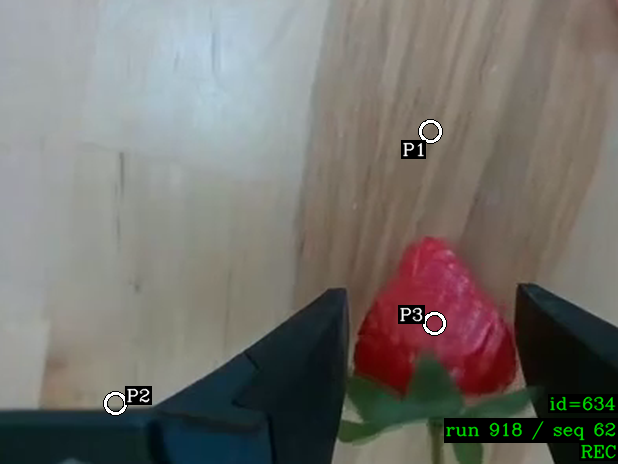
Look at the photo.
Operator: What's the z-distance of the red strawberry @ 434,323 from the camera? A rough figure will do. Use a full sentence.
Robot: Looking through the camera, the red strawberry @ 434,323 is about 9 centimetres away.
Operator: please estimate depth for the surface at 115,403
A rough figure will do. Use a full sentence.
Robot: From where the picture was taken, the surface at 115,403 is about 12 centimetres away.
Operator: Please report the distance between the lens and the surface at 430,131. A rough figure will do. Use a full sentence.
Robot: The depth of the surface at 430,131 is 11 centimetres.
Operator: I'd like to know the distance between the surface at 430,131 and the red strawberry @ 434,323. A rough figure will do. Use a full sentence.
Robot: The real-world distance between the surface at 430,131 and the red strawberry @ 434,323 is approximately 4 centimetres.
